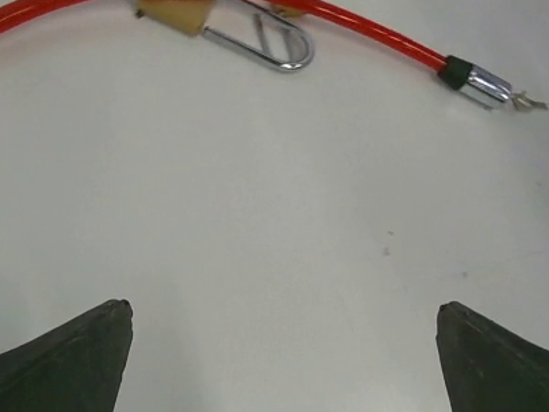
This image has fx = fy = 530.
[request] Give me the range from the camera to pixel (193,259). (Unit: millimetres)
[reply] 308 mm.
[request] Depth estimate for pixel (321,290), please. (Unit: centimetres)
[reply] 32.4 cm.
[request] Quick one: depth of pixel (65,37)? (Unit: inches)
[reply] 14.0 in.
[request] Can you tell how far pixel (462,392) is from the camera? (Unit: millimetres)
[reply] 127 mm.
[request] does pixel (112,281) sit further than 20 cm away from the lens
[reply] Yep.
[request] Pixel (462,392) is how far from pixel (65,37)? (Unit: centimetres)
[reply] 33.0 cm.
